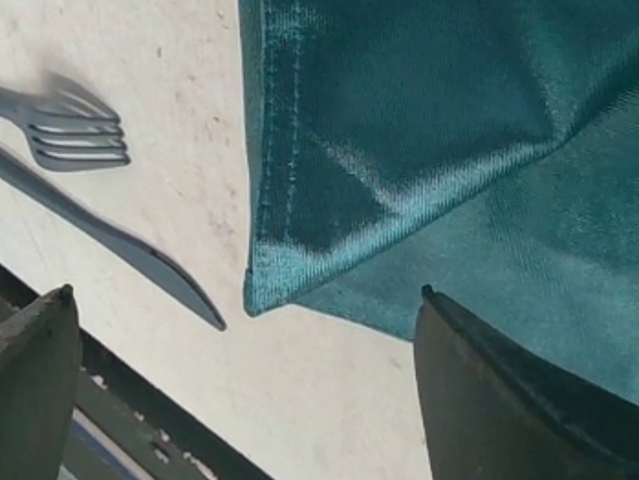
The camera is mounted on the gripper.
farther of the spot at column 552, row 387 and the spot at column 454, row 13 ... The spot at column 454, row 13.
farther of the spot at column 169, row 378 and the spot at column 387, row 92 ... The spot at column 169, row 378.
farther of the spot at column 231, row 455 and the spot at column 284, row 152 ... The spot at column 231, row 455.
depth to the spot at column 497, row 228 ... 16.3 cm.
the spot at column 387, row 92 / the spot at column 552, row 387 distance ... 8.1 cm.
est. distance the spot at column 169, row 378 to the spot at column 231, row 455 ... 3.9 cm.
